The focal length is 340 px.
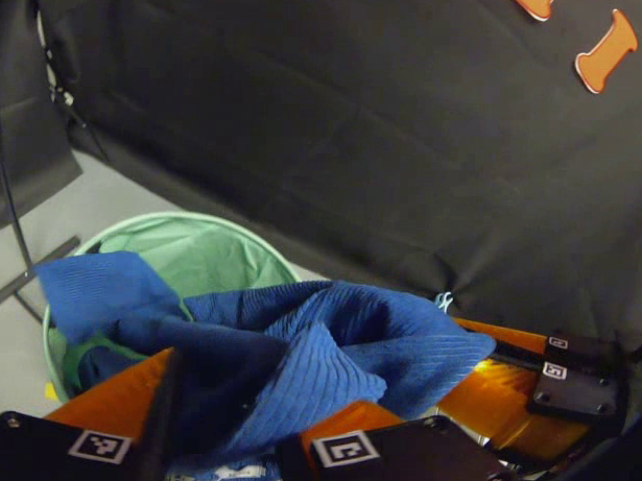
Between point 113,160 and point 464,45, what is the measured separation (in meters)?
0.916

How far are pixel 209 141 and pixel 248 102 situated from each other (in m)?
0.159

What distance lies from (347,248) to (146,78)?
78.8 centimetres

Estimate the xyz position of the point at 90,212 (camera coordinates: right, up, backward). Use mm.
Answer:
(-585, 70, -704)

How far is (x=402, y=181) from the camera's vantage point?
795 mm

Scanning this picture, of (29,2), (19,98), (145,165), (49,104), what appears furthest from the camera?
(145,165)

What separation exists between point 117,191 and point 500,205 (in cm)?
104.4

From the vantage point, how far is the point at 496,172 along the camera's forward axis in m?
0.736

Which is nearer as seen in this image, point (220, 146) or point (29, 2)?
point (29, 2)

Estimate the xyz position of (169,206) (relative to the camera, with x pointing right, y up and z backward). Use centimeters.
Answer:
(-41.3, 10.4, -84.3)

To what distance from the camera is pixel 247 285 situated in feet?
1.736

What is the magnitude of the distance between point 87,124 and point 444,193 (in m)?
0.953

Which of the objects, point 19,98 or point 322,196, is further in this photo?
point 322,196

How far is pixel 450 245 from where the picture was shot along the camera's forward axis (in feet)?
3.220

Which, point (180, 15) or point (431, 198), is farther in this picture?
point (431, 198)

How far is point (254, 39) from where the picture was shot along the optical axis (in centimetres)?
48.8

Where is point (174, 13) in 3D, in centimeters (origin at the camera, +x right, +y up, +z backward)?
(-23.8, 47.2, -43.1)

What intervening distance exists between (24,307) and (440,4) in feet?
3.593

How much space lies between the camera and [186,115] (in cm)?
64.3

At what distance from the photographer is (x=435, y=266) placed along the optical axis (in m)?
1.082

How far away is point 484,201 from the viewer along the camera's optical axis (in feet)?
2.679

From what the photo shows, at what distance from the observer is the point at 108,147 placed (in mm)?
733

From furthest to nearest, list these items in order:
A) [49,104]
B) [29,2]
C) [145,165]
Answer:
[145,165]
[49,104]
[29,2]
